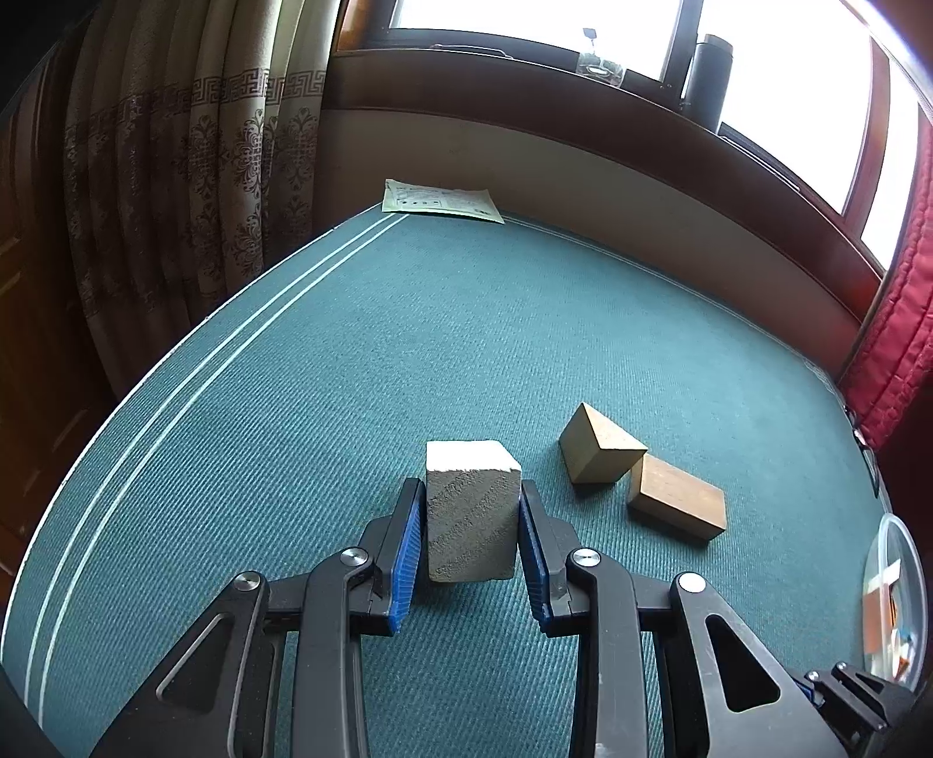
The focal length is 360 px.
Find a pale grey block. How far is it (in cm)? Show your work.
Position in the image: (474, 480)
Edge pixels: (426, 512), (517, 510)
Size in pixels = √((517 - 426)² + (512 - 510)²) = 91 px
Actual size ≈ 2.9 cm
Distance from the camera = focal length × actual size / size in pixels = 360 × 2.9 / 91 = 11.5 cm
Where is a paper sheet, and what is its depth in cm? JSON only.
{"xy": [409, 198], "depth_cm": 39.4}
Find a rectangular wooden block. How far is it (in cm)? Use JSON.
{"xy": [662, 490], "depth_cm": 15.5}
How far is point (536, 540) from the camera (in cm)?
9.0
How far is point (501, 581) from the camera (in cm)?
12.7
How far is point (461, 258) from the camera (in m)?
0.310
